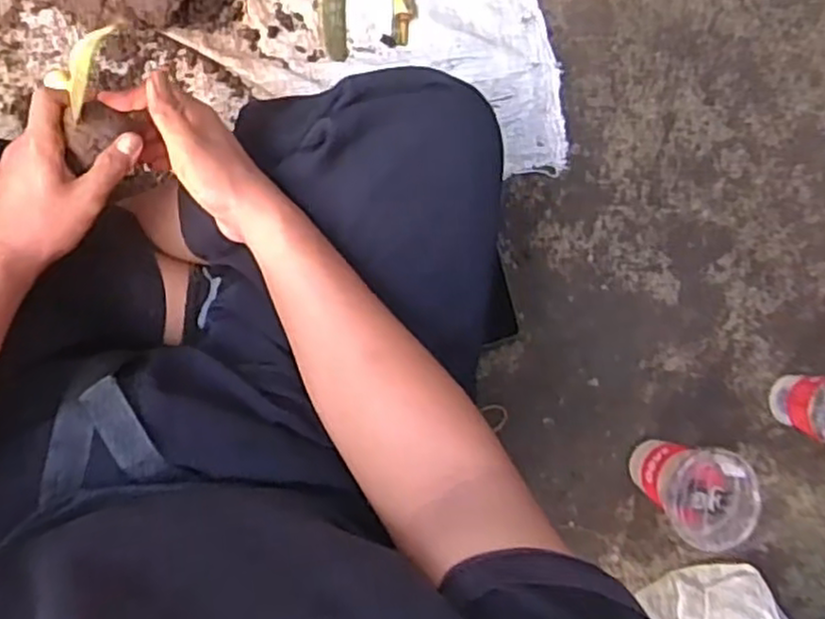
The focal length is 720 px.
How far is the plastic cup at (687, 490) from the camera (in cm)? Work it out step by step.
Edge pixels: (633, 482), (759, 482)
Real span ~ 12.9 cm
Apparent span = 759 - 633 = 126 px
Depth = focal length * real span / apparent span = 720 * 12.9 / 126 = 73.7 cm
